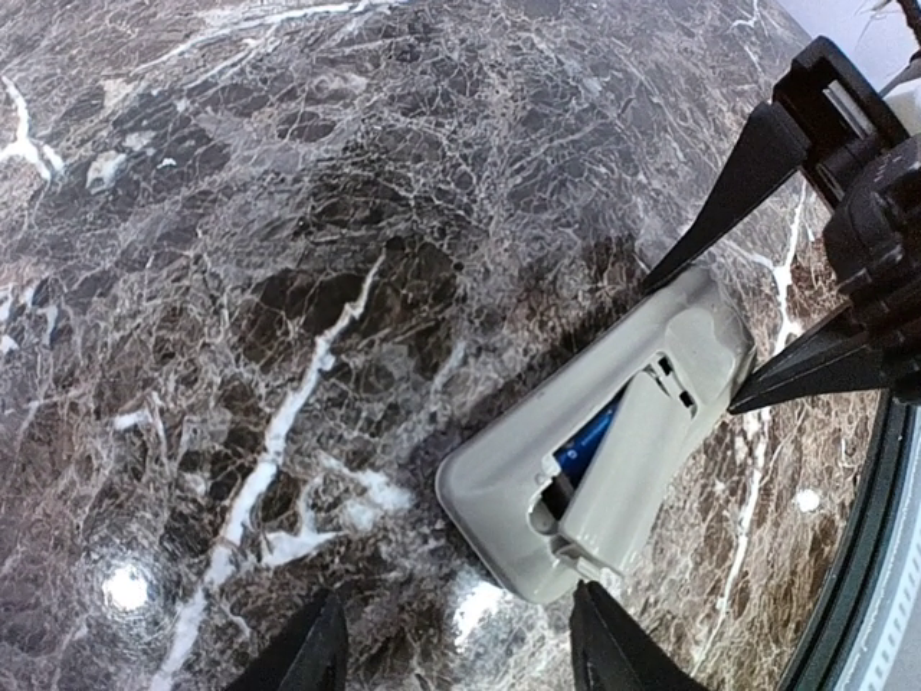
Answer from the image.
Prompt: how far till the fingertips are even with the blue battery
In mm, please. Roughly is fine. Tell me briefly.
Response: About 39mm, forward only.

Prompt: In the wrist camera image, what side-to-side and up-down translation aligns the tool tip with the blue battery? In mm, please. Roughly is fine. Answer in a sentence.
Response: Move 30mm right and 11mm up.

